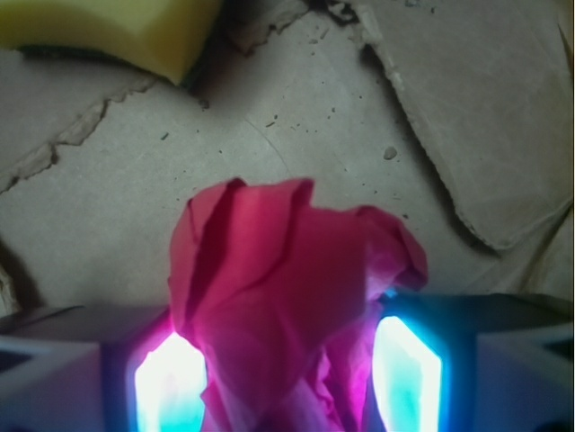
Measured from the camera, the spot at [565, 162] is 72 mm away.
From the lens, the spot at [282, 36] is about 71 mm away.
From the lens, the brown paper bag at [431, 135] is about 71 mm away.
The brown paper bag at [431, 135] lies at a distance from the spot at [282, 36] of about 44 mm.
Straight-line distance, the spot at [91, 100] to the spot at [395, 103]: 74 mm.
